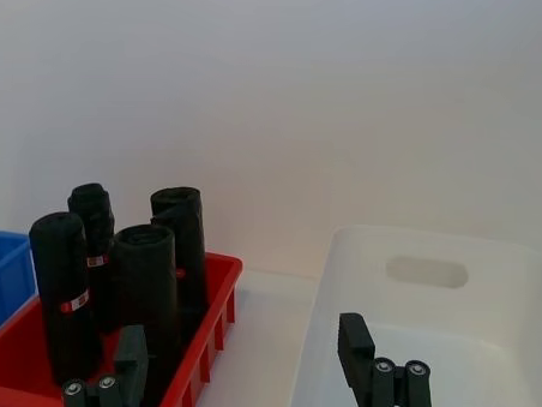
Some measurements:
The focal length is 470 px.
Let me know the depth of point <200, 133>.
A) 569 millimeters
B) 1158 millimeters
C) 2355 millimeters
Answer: A)
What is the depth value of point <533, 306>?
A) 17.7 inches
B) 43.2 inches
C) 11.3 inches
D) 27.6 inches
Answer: A)
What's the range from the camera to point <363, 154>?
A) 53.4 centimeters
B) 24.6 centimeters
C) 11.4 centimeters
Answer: A)
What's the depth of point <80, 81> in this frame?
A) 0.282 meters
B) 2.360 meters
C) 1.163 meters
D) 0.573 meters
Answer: D)
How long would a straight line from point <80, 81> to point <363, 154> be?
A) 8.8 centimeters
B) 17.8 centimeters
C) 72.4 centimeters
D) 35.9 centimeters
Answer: D)
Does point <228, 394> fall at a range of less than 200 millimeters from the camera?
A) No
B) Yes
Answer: A)
